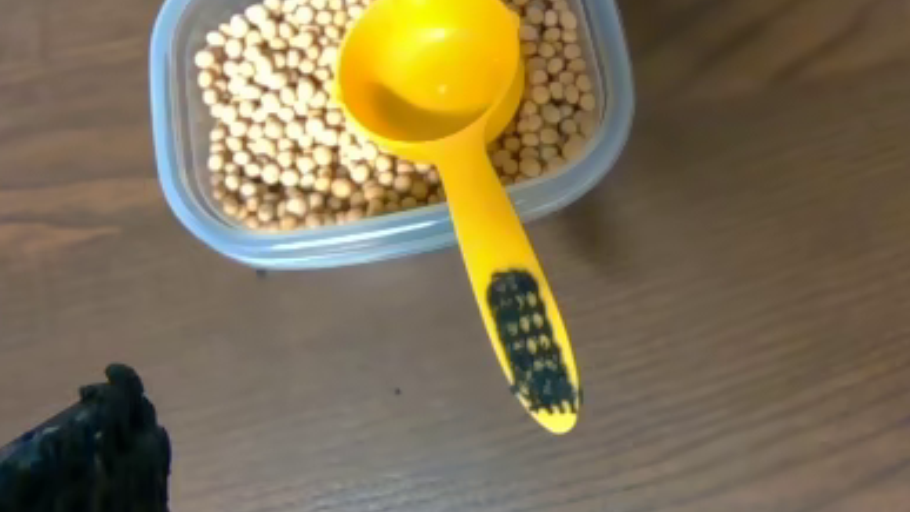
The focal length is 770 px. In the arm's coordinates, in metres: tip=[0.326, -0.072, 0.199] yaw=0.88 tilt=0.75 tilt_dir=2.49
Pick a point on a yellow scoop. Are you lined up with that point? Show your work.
Yellow scoop: pixel (429, 59)
Spot straight below the gripper: (528, 412)
Offset right in the picture ≈ -0.038 m
Offset up in the picture ≈ 0.123 m
Picture right, in the arm's axes = (cos(yaw), sin(yaw)) = (cos(0.88), sin(0.88)) = (0.637, 0.771)
Picture up, in the arm's axes = (-sin(yaw), cos(yaw)) = (-0.771, 0.637)
Move = offset right * picture right + offset up * picture up = -0.038 * (0.637, 0.771) + 0.123 * (-0.771, 0.637) = (-0.119, 0.049) m
Target = tip + move = (0.326, -0.072) + (-0.119, 0.049) = (0.207, -0.023) m
Distance to move = sqrt((-0.119)^2 + 0.049^2) = 0.129 m
Lined up (within 0.02 m)? 0.129 >= 0.02, so no
